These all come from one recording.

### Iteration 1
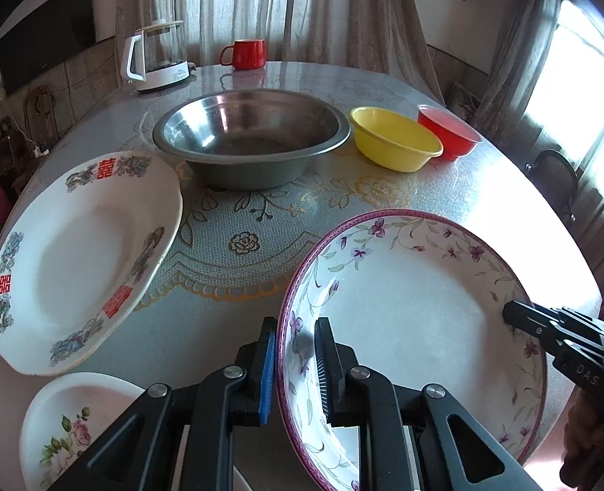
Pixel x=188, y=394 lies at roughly 6.8 cm from the camera.
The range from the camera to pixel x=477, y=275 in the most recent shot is 16.4 cm.

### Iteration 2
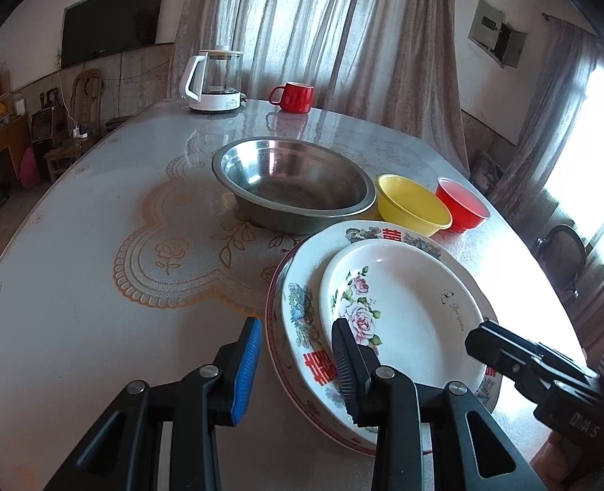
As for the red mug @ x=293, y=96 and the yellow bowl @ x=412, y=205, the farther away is the red mug.

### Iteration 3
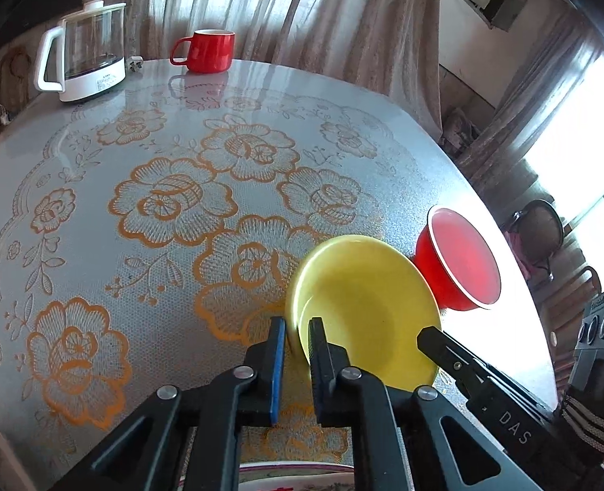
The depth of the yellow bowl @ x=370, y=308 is 17.8 cm.

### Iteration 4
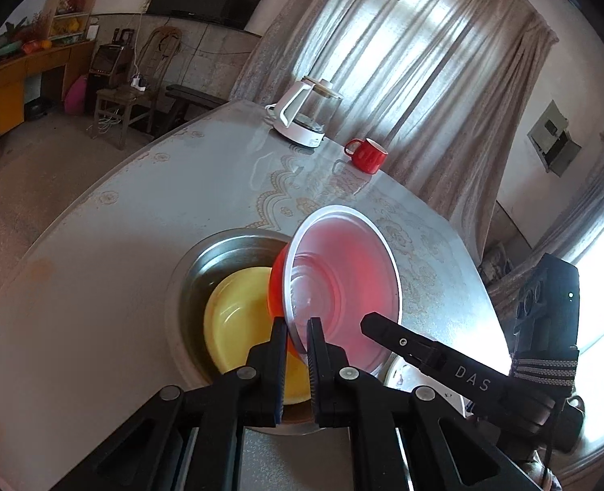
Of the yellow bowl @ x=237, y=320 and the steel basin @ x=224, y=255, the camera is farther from the steel basin.
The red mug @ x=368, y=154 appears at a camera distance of 66.6 cm.
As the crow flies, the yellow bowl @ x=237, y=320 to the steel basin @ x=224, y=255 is 5.7 cm.
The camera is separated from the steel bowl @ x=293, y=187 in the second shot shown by 30.6 cm.
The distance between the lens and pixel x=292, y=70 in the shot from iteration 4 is 144.4 cm.
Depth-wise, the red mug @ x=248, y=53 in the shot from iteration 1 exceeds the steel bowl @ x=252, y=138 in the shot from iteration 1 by 23.5 cm.
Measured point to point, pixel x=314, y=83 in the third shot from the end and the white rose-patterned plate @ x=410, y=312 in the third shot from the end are 180.2 cm apart.
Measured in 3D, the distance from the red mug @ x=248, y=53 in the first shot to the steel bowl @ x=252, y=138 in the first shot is 44.8 cm.
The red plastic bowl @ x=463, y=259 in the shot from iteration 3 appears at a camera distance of 22.7 cm.
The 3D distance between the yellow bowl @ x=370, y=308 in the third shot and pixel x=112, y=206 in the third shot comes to 22.6 cm.
